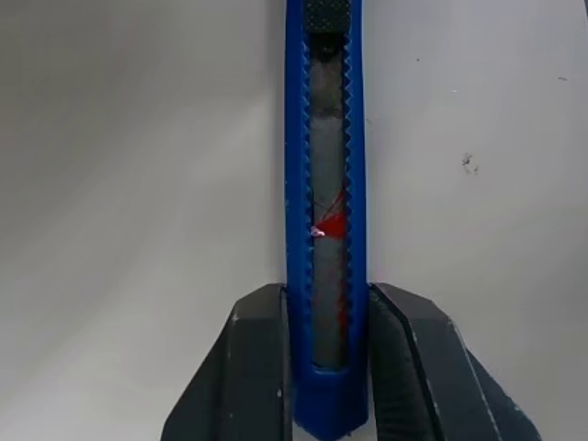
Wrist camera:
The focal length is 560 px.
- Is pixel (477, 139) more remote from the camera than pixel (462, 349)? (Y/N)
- Y
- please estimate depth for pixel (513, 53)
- Around 0.119 meters
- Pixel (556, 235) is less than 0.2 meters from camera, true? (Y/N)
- Y
